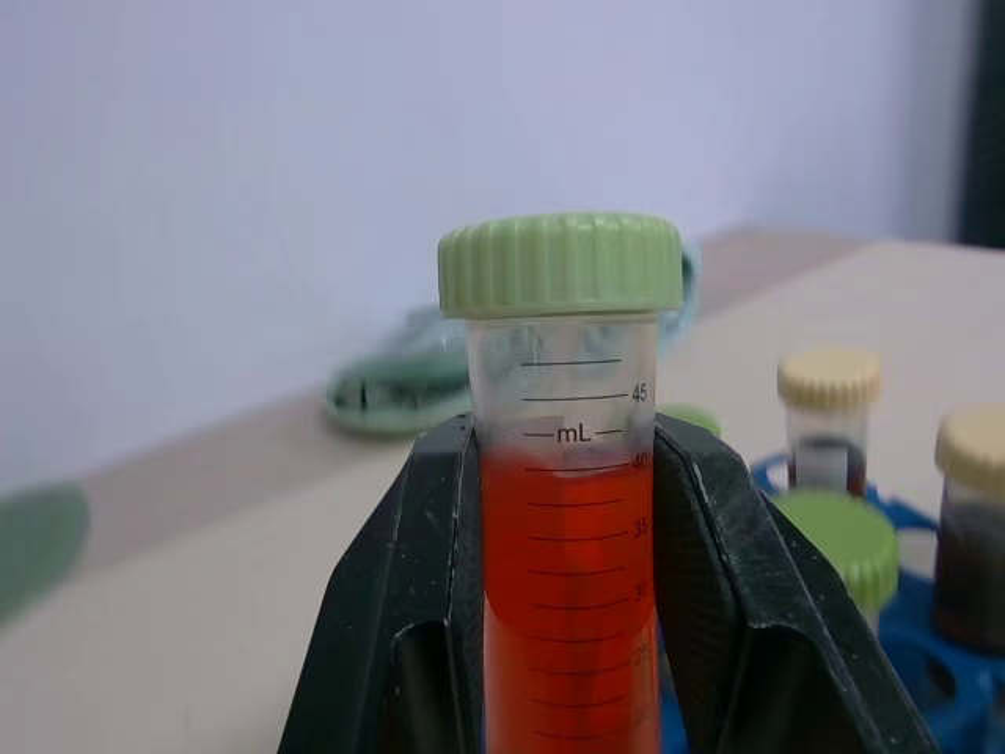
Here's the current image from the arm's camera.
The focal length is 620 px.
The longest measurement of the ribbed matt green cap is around 0.031 meters.
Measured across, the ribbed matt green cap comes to 0.012 meters.
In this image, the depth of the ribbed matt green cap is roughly 0.073 meters.
